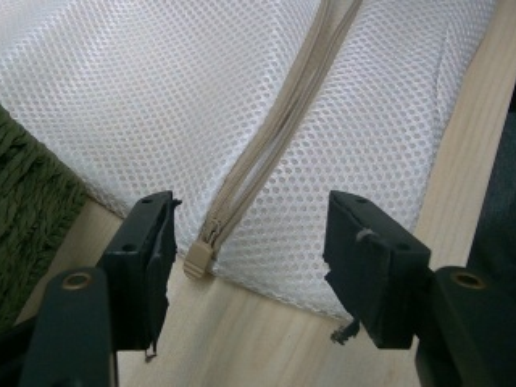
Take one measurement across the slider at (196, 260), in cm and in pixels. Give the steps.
Physical size ≈ 1.7 cm
Edges: (191, 277), (204, 242)
Apparent size = √((204 − 191)² + (277 − 242)²) = 37 px
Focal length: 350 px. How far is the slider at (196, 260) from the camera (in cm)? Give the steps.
Depth = focal length × physical size / apparent size = 350 × 1.7 / 37 = 16.1 cm
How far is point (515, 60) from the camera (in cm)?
20.1
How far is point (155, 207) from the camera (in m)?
0.094
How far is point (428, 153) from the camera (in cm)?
17.1
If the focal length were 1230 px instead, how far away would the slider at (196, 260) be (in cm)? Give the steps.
Depth = focal length × physical size / apparent size = 1230 × 1.7 / 37 = 56.5 cm
